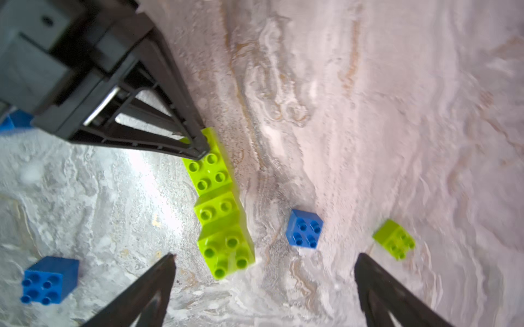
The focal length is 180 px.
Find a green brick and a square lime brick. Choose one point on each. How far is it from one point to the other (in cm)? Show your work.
Green brick: at (392, 235), depth: about 21.6 cm
Square lime brick: at (226, 247), depth: about 12.4 cm
Gap in the image plane: about 17.9 cm
Depth gap = 21.6 - 12.4 = 9.2 cm
Distance = sqrt(gap in the image plane^2 + depth gap^2) = sqrt(17.9^2 + 9.2^2) = 20.1 cm
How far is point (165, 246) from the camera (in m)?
0.20
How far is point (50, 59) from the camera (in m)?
0.07
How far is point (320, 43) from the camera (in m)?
0.19
